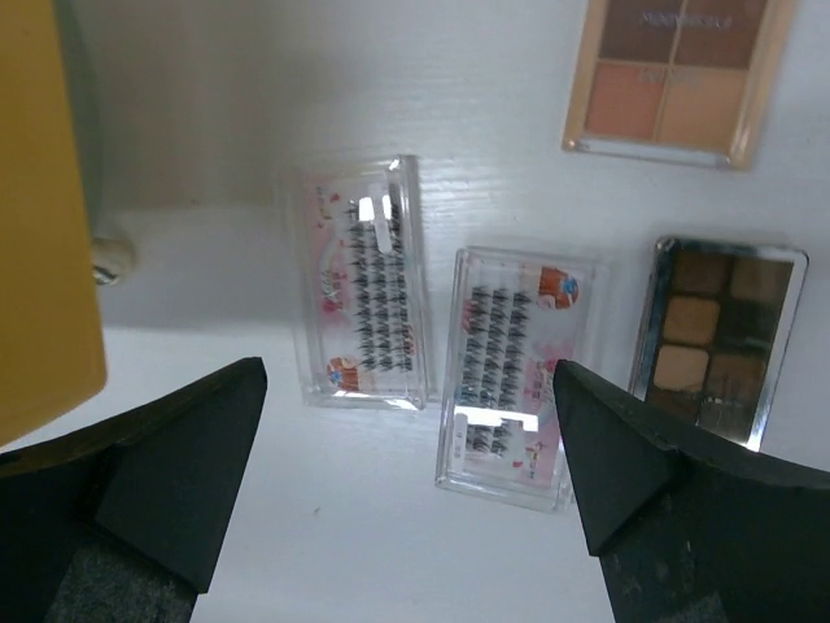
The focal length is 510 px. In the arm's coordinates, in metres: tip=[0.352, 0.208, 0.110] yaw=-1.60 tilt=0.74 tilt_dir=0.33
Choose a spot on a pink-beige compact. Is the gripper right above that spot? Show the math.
Pink-beige compact: at (681, 72)
Spot straight below the gripper: (475, 314)
Error right in the image ≈ 0.078 m
Error up in the image ≈ 0.098 m
Image right, in the arm's axes = (cos(yaw), sin(yaw)) = (cos(-1.60), sin(-1.60)) = (-0.029, -1.000)
Image up, in the arm's axes = (-sin(yaw), cos(yaw)) = (1.000, -0.029)
Move = error right * image right + error up * image up = 0.078 * (-0.029, -1.000) + 0.098 * (1.000, -0.029) = (0.096, -0.081) m
Goal = tip + move = (0.352, 0.208) + (0.096, -0.081) = (0.448, 0.127) m
Distance to move = sqrt(0.096^2 + (-0.081)^2) = 0.126 m
Lined up (within 0.02 m)? 0.126 >= 0.02, so no
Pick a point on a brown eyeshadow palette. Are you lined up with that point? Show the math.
Brown eyeshadow palette: at (713, 338)
Spot straight below the gripper: (475, 314)
Error right in the image ≈ 0.099 m
Error up in the image ≈ -0.004 m
Image right, in the arm's axes = (cos(yaw), sin(yaw)) = (cos(-1.60), sin(-1.60)) = (-0.029, -1.000)
Image up, in the arm's axes = (-sin(yaw), cos(yaw)) = (1.000, -0.029)
Move = error right * image right + error up * image up = 0.099 * (-0.029, -1.000) + (-0.004) * (1.000, -0.029) = (-0.007, -0.099) m
Goal = tip + move = (0.352, 0.208) + (-0.007, -0.099) = (0.345, 0.109) m
Distance to move = sqrt((-0.007)^2 + (-0.099)^2) = 0.099 m
Lined up (within 0.02 m)? 0.099 >= 0.02, so no
